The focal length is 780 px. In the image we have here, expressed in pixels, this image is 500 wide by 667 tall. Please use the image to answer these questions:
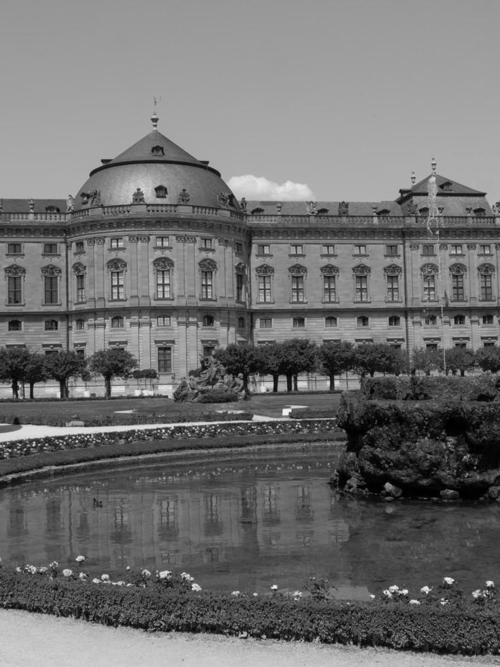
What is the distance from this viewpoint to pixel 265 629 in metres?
9.75

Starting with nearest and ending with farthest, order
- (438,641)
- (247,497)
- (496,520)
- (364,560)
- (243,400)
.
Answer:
1. (438,641)
2. (364,560)
3. (496,520)
4. (247,497)
5. (243,400)

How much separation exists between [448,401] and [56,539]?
30.4 feet

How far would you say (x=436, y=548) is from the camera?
14.6 meters

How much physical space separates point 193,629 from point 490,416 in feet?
34.5

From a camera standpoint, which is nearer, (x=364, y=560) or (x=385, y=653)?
(x=385, y=653)

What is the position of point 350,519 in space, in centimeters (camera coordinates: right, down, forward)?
(219, 405, 1703)

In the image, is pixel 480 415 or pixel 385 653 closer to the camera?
pixel 385 653

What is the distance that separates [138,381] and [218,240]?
16.3 meters

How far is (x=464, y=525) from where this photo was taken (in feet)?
53.7

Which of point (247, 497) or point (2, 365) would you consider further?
point (2, 365)

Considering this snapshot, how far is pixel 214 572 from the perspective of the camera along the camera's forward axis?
12953mm

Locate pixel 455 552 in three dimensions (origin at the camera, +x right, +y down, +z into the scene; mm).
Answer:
(3740, 3994, 14227)

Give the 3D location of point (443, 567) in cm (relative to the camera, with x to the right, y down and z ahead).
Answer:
(329, 396, 1325)

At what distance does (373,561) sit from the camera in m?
13.6

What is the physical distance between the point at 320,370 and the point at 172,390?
13.8m

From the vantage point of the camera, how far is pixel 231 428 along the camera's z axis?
32375 millimetres

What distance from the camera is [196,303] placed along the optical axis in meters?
76.6

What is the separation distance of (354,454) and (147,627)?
1081 centimetres

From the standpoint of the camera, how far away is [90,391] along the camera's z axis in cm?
7288

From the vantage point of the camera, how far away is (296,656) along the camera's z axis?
9219mm

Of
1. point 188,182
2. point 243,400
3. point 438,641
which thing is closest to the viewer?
point 438,641

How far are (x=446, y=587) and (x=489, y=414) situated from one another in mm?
7855
